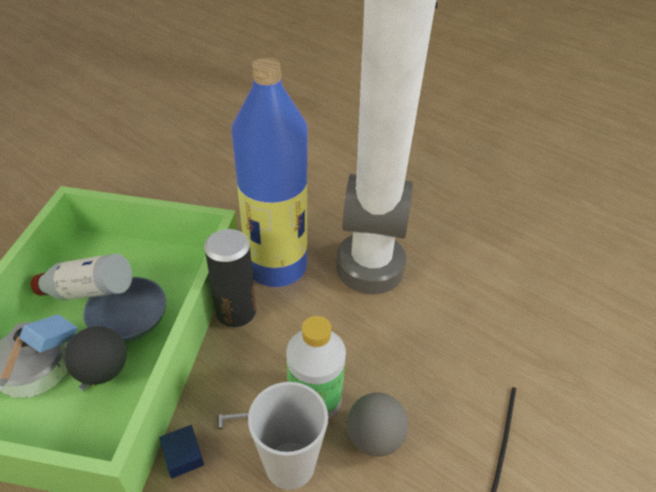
Please tell me the depth of the bowl at pixel (128, 309) as seen from the camera. I need it in m. Round it. -> That's 0.75 m.
Identify the one closer to the camera: pixel (124, 209) or the can at pixel (231, 277). -> Should be the can at pixel (231, 277).
is the bottle at pixel (318, 361) closer than 0.7 m to the camera
Yes or no? -> yes
Checking: how far is the block at pixel (47, 333) from my camera right now? I need it in m. Round it. -> About 0.64 m.
What's the camera's distance to pixel (613, 392)? I need it in m. Round it. -> I'd say 0.69 m.
What's the distance from my viewpoint to pixel (263, 35)? I need it in m. Round it. -> Approximately 1.35 m.
Please tell me whether pixel (419, 150) or pixel (216, 305) is farther from the camera. -> Pixel (419, 150) is farther.
